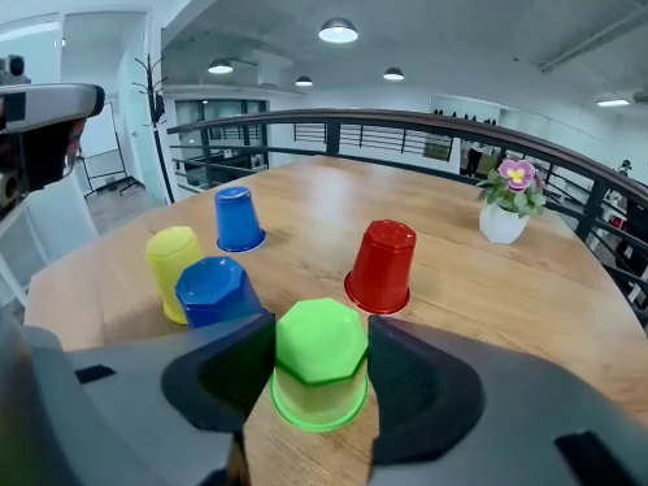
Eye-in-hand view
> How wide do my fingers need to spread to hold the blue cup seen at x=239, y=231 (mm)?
approx. 53 mm
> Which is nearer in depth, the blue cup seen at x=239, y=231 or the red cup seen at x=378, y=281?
the red cup
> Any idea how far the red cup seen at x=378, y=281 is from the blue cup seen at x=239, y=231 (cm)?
approx. 18.8 cm
